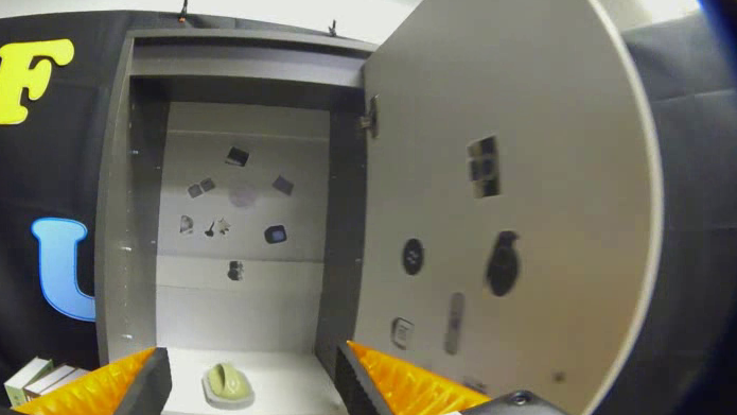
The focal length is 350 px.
How far away from the viewer does the cabinet near <229, 253> sit? Use inches. Tell me briefly. -> The camera is 25.7 inches from the cabinet near <229, 253>.
How far away from the viewer does the bottom shelf near <287, 388> sit? Use inches. Tell me briefly. -> The camera is 20.2 inches from the bottom shelf near <287, 388>.
How far away from the viewer does the back panel near <240, 194> sit? Use inches. Tell me briefly. -> The camera is 26.5 inches from the back panel near <240, 194>.
How far away from the viewer does the spot at pixel <205, 408> sit? Use inches. Tell me briefly. -> The camera is 15.4 inches from the spot at pixel <205, 408>.
How far away from the viewer does the spot at pixel <89, 18> sit? Use inches. Tell me briefly. -> The camera is 25.1 inches from the spot at pixel <89, 18>.
How far away from the viewer does the spot at pixel <247, 320> sit? Use inches. Tell me briefly. -> The camera is 25.8 inches from the spot at pixel <247, 320>.
Give me the depth of the spot at pixel <238, 23>. Use inches. Tell me briefly. -> It's 34.1 inches away.
